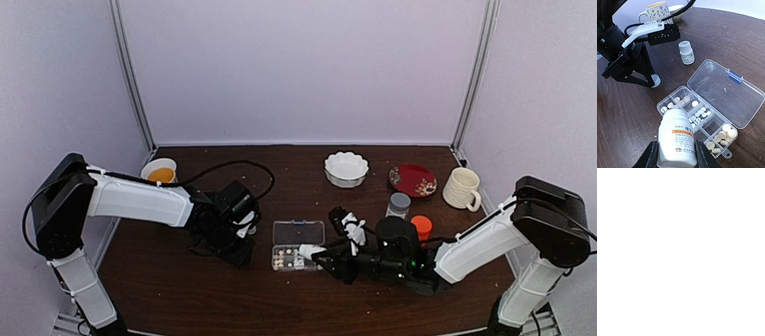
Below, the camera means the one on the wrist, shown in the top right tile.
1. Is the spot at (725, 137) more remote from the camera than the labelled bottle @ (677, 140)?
Yes.
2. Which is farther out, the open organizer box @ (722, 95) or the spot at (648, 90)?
spot at (648, 90)
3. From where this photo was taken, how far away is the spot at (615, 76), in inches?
6.8
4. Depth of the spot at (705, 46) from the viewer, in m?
0.311
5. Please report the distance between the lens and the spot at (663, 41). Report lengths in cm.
18.2
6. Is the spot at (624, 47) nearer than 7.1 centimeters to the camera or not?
No.
